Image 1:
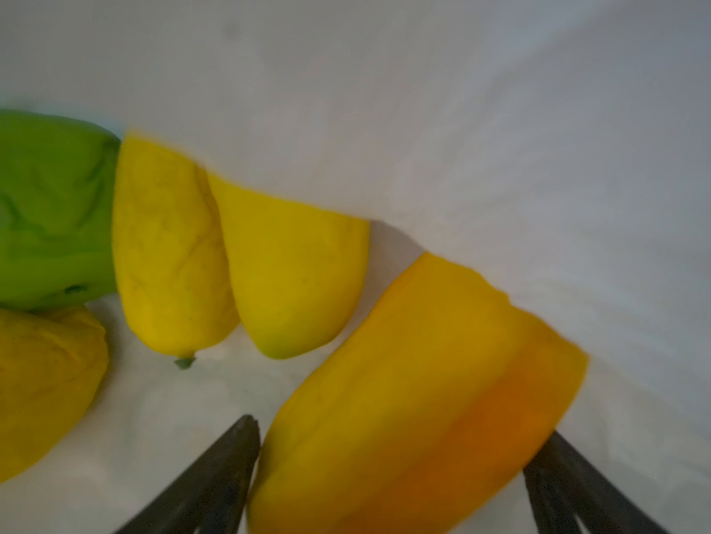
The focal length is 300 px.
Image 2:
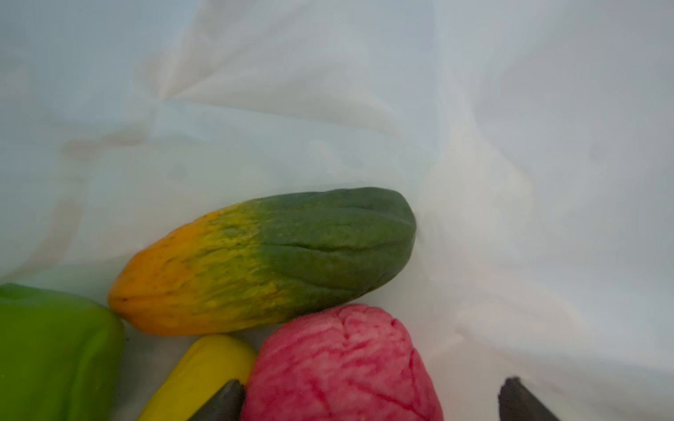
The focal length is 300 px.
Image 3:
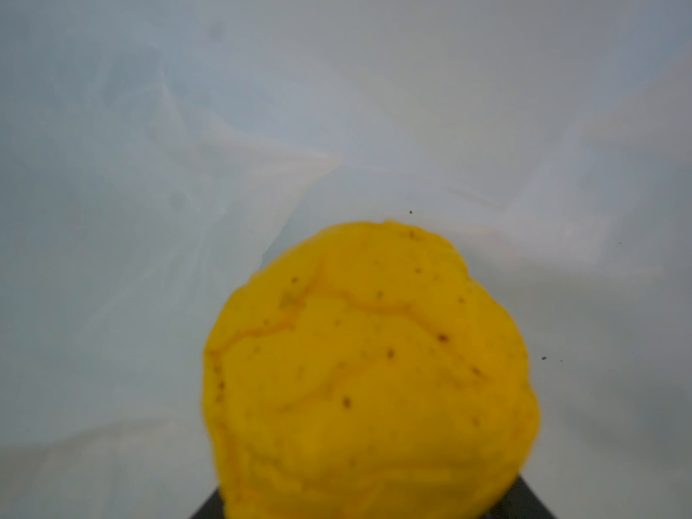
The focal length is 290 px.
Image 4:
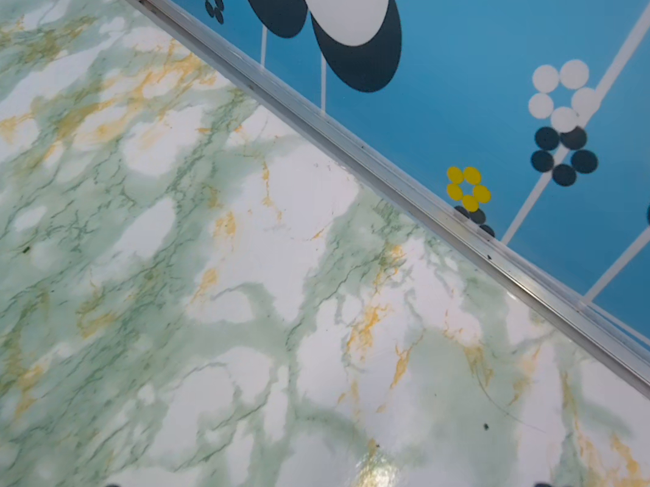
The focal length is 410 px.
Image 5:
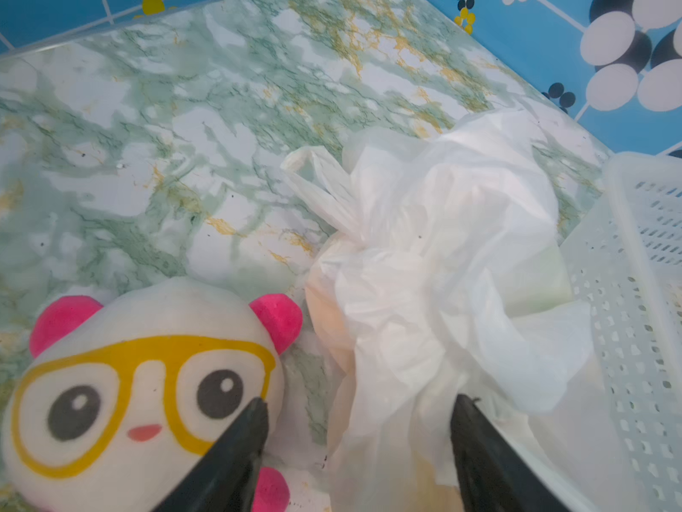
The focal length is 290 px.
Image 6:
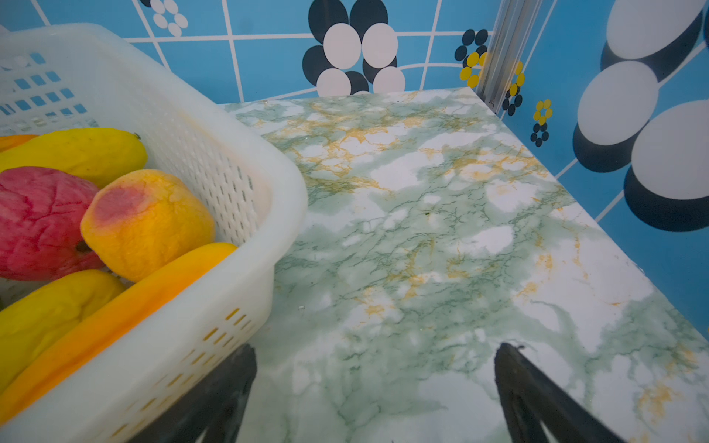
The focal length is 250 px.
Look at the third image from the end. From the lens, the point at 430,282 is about 0.207 metres away.
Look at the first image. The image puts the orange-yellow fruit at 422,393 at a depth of 0.069 metres.
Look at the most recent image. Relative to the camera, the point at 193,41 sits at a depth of 0.333 metres.
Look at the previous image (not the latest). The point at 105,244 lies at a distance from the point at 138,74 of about 0.186 metres.
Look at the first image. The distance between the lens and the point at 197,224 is 0.110 metres.
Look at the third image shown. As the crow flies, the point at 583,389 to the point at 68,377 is 0.339 metres.
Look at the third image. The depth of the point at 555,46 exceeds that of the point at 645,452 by 0.137 metres.
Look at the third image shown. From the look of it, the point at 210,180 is 0.287 metres from the camera.
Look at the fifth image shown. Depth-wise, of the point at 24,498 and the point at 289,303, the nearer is the point at 24,498.
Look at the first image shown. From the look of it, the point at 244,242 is 0.101 metres from the camera.
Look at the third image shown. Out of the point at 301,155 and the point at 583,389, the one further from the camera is the point at 301,155.
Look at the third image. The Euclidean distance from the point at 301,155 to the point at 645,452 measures 0.299 metres.
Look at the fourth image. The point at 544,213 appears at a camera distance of 0.236 metres.
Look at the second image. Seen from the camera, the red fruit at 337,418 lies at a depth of 0.079 metres.
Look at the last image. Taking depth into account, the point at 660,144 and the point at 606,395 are 0.223 metres apart.
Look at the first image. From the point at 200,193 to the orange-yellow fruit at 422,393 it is 0.098 metres.
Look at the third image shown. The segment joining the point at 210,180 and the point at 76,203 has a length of 0.148 metres.
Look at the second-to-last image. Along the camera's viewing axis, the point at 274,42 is 0.356 metres out.
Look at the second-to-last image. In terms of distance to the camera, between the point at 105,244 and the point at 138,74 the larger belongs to the point at 138,74.
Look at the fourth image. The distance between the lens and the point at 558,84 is 0.196 metres.
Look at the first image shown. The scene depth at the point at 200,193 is 0.113 metres.
